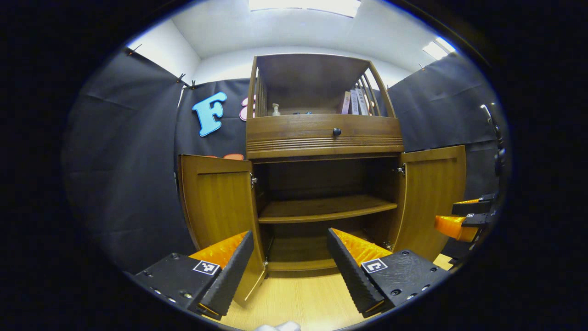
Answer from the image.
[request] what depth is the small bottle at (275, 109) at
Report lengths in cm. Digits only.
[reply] 80.0
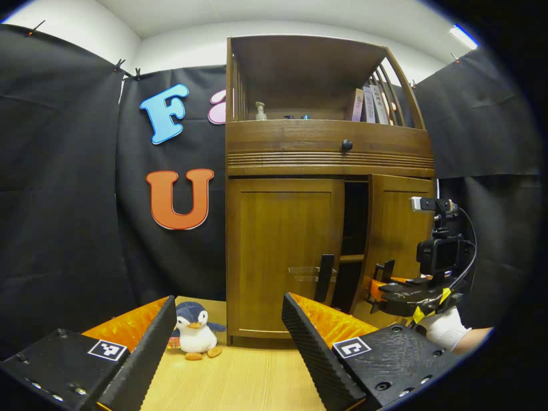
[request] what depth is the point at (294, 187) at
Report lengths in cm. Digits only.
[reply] 51.0
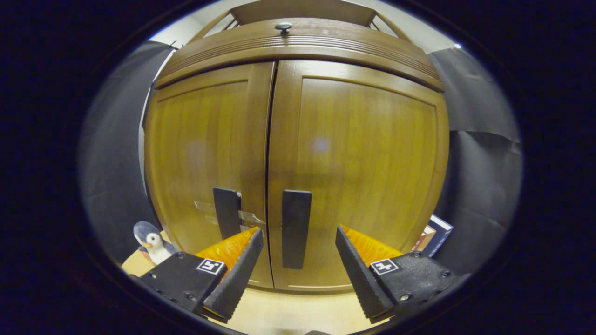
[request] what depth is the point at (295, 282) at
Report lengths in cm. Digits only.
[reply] 22.9
